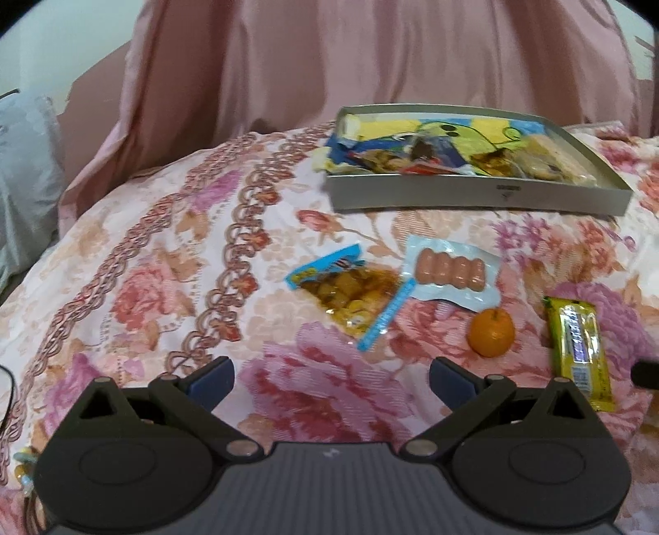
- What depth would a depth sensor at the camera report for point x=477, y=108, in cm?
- 39.4 cm
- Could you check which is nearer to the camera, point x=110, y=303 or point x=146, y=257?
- point x=110, y=303
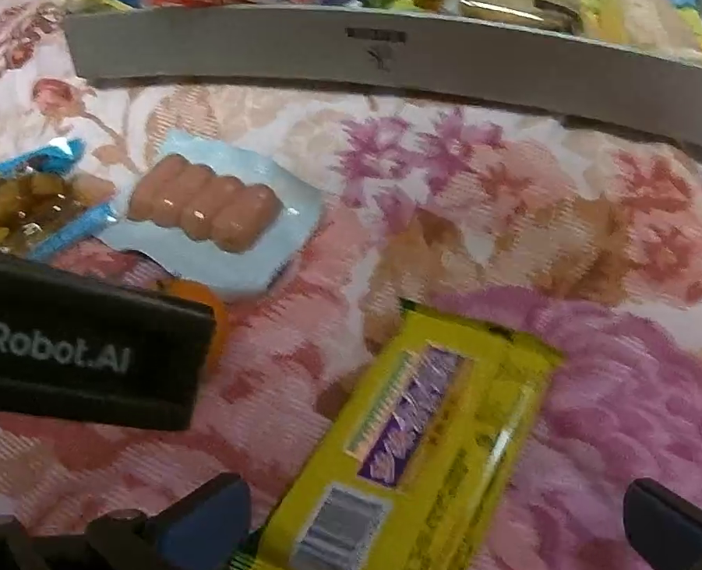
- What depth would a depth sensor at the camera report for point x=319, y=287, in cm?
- 21.4 cm
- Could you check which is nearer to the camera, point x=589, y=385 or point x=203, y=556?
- point x=203, y=556
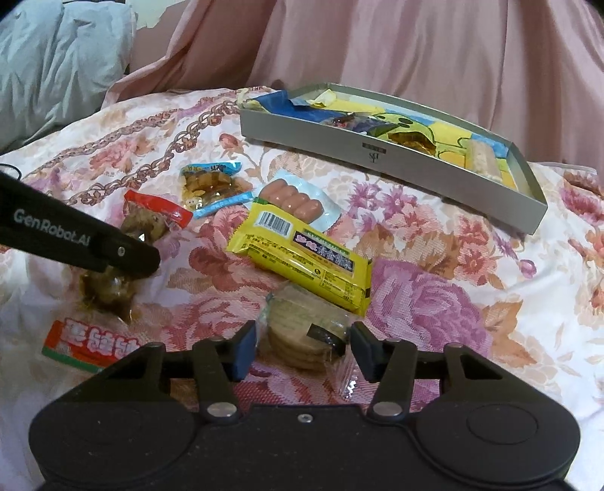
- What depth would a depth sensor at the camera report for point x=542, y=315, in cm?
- 18.9 cm
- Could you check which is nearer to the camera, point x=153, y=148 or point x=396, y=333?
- point x=396, y=333
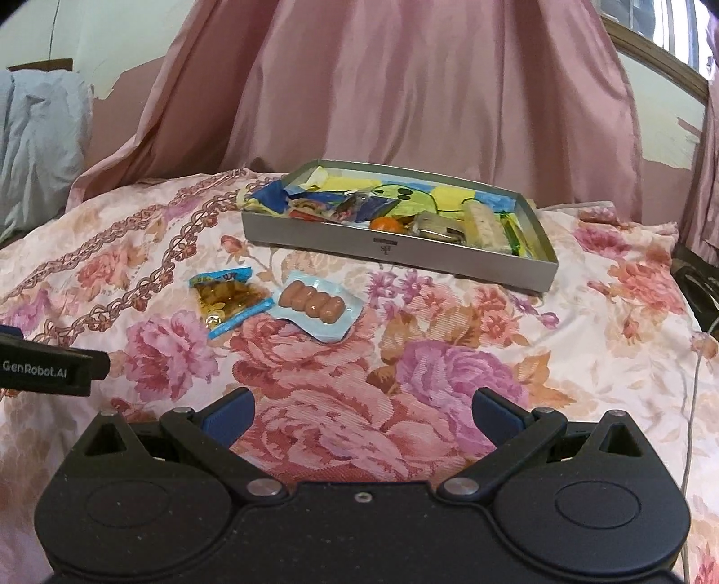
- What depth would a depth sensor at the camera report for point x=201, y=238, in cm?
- 37.8 cm
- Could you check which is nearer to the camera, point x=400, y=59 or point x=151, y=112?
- point x=151, y=112
